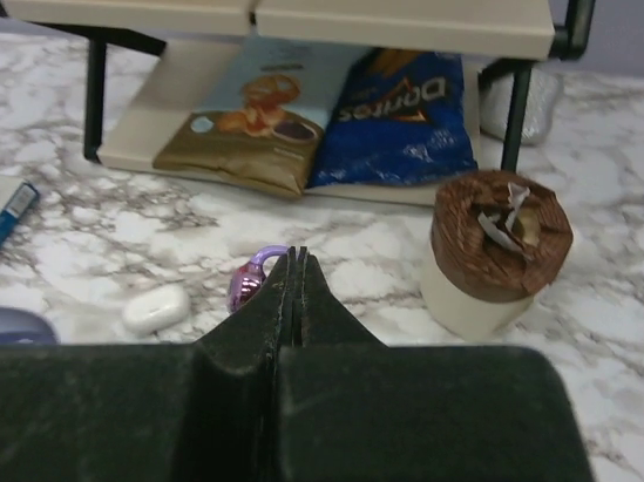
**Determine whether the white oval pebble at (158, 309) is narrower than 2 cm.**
No.

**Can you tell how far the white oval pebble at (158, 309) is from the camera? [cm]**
44.6 cm.

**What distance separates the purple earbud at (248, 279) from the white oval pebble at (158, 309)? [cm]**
33.9 cm.

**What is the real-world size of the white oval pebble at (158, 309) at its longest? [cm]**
6.4 cm.

